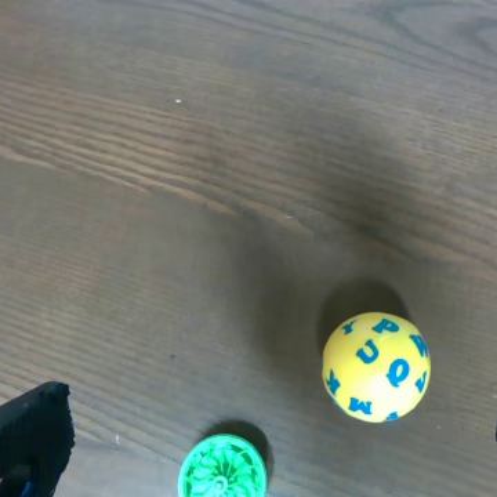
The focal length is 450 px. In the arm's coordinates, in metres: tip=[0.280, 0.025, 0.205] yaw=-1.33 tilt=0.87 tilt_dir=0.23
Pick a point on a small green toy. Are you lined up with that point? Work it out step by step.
Small green toy: at (222, 468)
Where the gripper would land if lowered vertically: (270, 432)
Offset right in the picture ~ -0.028 m
Offset up in the picture ~ -0.021 m
Picture right, in the arm's axes = (cos(yaw), sin(yaw)) = (cos(-1.33), sin(-1.33)) = (0.238, -0.971)
Picture up, in the arm's axes = (-sin(yaw), cos(yaw)) = (0.971, 0.238)
Move = offset right * picture right + offset up * picture up = -0.028 * (0.238, -0.971) + (-0.021) * (0.971, 0.238) = (-0.027, 0.022) m
New position = tip + move = (0.280, 0.025) + (-0.027, 0.022) = (0.253, 0.047) m
Length of the move = sqrt((-0.027)**2 + 0.022**2) = 0.035 m
Lined up (within 0.02 m)? 0.035 >= 0.02, so no
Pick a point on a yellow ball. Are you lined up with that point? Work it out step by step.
Yellow ball: at (376, 356)
Where the gripper would land if lowered vertically: (270, 432)
Offset right in the picture ~ 0.058 m
Offset up in the picture ~ 0.038 m
Picture right, in the arm's axes = (cos(yaw), sin(yaw)) = (cos(-1.33), sin(-1.33)) = (0.238, -0.971)
Picture up, in the arm's axes = (-sin(yaw), cos(yaw)) = (0.971, 0.238)
Move = offset right * picture right + offset up * picture up = 0.058 * (0.238, -0.971) + 0.038 * (0.971, 0.238) = (0.051, -0.047) m
New position = tip + move = (0.280, 0.025) + (0.051, -0.047) = (0.331, -0.022) m
Length of the move = sqrt(0.051**2 + (-0.047)**2) = 0.069 m
Lined up (within 0.02 m)? 0.069 >= 0.02, so no
